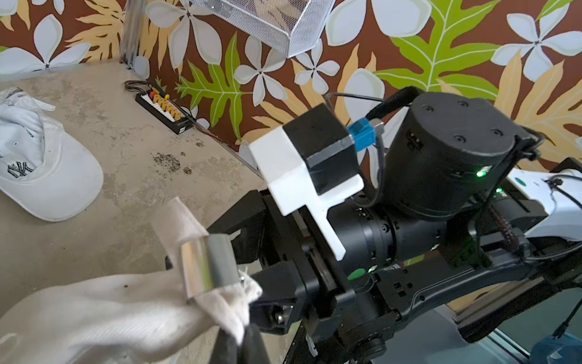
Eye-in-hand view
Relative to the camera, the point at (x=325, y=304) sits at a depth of 0.20 meters.
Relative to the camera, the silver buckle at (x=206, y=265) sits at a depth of 0.09 meters.
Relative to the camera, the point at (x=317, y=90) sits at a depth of 0.67 meters.
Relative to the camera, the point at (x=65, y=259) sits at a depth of 0.39 meters.
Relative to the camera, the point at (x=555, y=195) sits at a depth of 0.33 meters.
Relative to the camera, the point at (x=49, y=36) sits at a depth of 0.60 meters.
